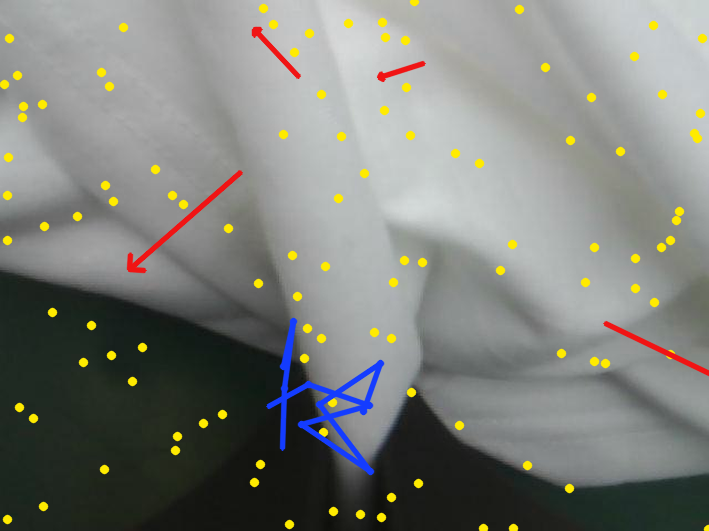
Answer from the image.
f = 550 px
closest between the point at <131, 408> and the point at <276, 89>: The point at <276, 89>
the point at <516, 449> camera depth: 12 cm
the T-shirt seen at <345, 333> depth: 8 cm
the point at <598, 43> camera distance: 9 cm
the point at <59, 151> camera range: 9 cm
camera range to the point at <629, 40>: 9 cm
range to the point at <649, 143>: 9 cm
